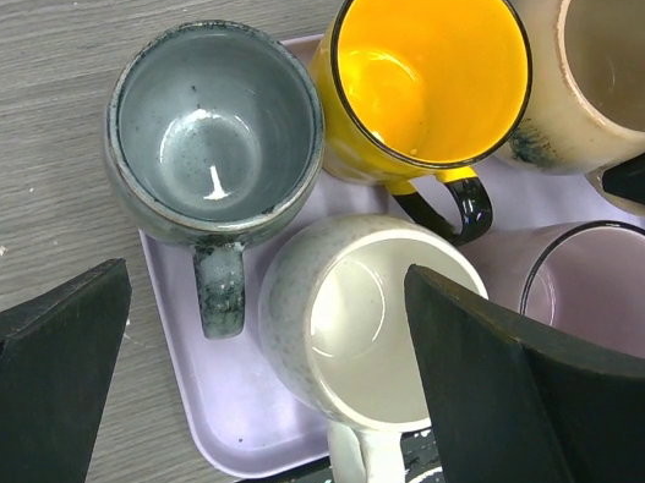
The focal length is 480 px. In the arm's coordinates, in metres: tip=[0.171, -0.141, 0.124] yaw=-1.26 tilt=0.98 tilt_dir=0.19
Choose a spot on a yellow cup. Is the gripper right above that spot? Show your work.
Yellow cup: pixel (432, 58)
Going straight down, the gripper lands at: (250, 270)
Error right in the picture ≈ 0.101 m
Error up in the picture ≈ 0.111 m
Picture right, in the arm's axes = (cos(yaw), sin(yaw)) = (cos(-1.26), sin(-1.26)) = (0.306, -0.952)
Picture up, in the arm's axes = (-sin(yaw), cos(yaw)) = (0.952, 0.306)
Move = error right × picture right + error up × picture up = 0.101 × (0.306, -0.952) + 0.111 × (0.952, 0.306) = (0.137, -0.062) m
New position = tip + move = (0.171, -0.141) + (0.137, -0.062) = (0.308, -0.203) m
Length of the move = √(0.137² + (-0.062)²) = 0.150 m
Lined up (within 0.02 m)? 0.150 ≥ 0.02, so no
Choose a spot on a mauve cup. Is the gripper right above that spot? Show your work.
Mauve cup: pixel (579, 278)
Going straight down, the gripper lands at: (250, 270)
Error right in the picture ≈ 0.187 m
Error up in the picture ≈ -0.003 m
Picture right, in the arm's axes = (cos(yaw), sin(yaw)) = (cos(-1.26), sin(-1.26)) = (0.306, -0.952)
Picture up, in the arm's axes = (-sin(yaw), cos(yaw)) = (0.952, 0.306)
Move = error right × picture right + error up × picture up = 0.187 × (0.306, -0.952) + (-0.003) × (0.952, 0.306) = (0.054, -0.179) m
New position = tip + move = (0.171, -0.141) + (0.054, -0.179) = (0.225, -0.320) m
Length of the move = √(0.054² + (-0.179)²) = 0.187 m
Lined up (within 0.02 m)? 0.187 ≥ 0.02, so no
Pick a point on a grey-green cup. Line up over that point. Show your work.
Grey-green cup: pixel (212, 125)
Going straight down, the gripper lands at: (250, 270)
Error right in the picture ≈ -0.013 m
Error up in the picture ≈ 0.074 m
Picture right, in the arm's axes = (cos(yaw), sin(yaw)) = (cos(-1.26), sin(-1.26)) = (0.306, -0.952)
Picture up, in the arm's axes = (-sin(yaw), cos(yaw)) = (0.952, 0.306)
Move = error right × picture right + error up × picture up = -0.013 × (0.306, -0.952) + 0.074 × (0.952, 0.306) = (0.066, 0.035) m
New position = tip + move = (0.171, -0.141) + (0.066, 0.035) = (0.237, -0.106) m
Length of the move = √(0.066² + 0.035²) = 0.075 m
Lined up before moving (within 0.02 m)? 0.075 ≥ 0.02, so no
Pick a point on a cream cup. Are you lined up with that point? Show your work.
Cream cup: pixel (365, 314)
Going straight down, the gripper lands at: (250, 270)
Error right in the picture ≈ 0.072 m
Error up in the picture ≈ -0.025 m
Picture right, in the arm's axes = (cos(yaw), sin(yaw)) = (cos(-1.26), sin(-1.26)) = (0.306, -0.952)
Picture up, in the arm's axes = (-sin(yaw), cos(yaw)) = (0.952, 0.306)
Move = error right × picture right + error up × picture up = 0.072 × (0.306, -0.952) + (-0.025) × (0.952, 0.306) = (-0.002, -0.076) m
New position = tip + move = (0.171, -0.141) + (-0.002, -0.076) = (0.169, -0.217) m
Length of the move = √((-0.002)² + (-0.076)²) = 0.076 m
Lined up (within 0.02 m)? 0.076 ≥ 0.02, so no
